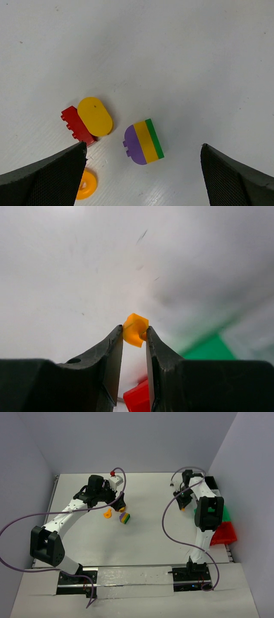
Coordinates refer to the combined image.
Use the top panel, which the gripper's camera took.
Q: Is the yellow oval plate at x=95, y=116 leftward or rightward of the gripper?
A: Left
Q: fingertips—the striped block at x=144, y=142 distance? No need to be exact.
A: 15 centimeters
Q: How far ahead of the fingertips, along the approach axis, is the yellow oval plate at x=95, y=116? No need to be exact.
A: 11 centimeters
